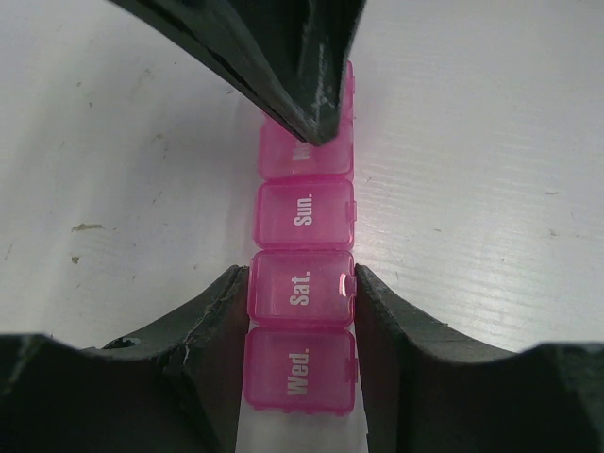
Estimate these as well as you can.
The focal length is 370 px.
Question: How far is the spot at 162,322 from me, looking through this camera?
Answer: 3 inches

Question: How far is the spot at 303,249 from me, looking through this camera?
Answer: 6 inches

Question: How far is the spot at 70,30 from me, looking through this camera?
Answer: 8 inches

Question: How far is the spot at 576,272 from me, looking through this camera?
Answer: 6 inches

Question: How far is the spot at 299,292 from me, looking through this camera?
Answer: 5 inches

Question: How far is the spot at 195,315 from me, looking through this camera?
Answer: 4 inches

